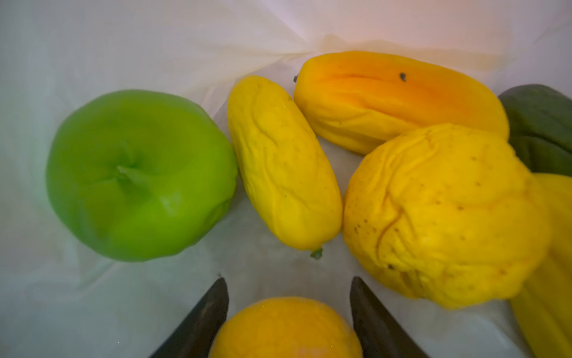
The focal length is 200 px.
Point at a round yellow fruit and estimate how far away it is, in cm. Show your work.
Position in the image: (284, 327)
Opposite edges: (221, 327), (351, 327)
Span in the image = 351 − 221 = 130 px
Physical span ≈ 4.5 cm
Depth = focal length × physical span / span in the image = 200 × 4.5 / 130 = 6.9 cm
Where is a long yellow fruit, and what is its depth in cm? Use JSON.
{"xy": [287, 173], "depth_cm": 9.3}
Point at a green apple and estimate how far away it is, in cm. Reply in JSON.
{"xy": [141, 169], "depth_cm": 7.6}
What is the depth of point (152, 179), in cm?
7.6
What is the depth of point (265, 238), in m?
0.125
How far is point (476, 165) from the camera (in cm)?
6.9
